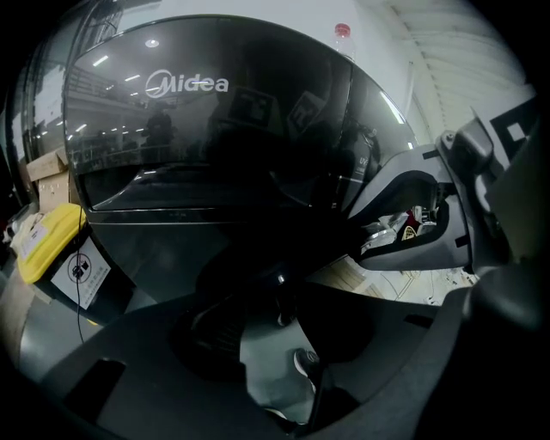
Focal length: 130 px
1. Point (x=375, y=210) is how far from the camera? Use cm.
10.1 cm
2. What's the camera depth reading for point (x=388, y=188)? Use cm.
9.0 cm
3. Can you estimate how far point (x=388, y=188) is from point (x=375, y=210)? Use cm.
2.3 cm
